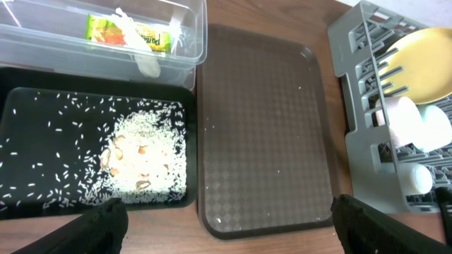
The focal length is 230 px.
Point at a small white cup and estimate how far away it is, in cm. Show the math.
Position in the image: (435, 136)
Edge pixels: (432, 105), (432, 149)
Size in pixels = 149 − 105 = 44 px
True size ≈ 10.4 cm
Depth = focal length × true size / size in pixels = 230 × 10.4 / 44 = 54.4 cm
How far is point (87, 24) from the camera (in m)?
0.355
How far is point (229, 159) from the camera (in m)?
0.407
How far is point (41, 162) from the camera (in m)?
0.304
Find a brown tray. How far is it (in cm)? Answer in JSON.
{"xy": [269, 186], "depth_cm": 42.1}
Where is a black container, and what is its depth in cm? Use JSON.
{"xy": [16, 77], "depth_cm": 30.5}
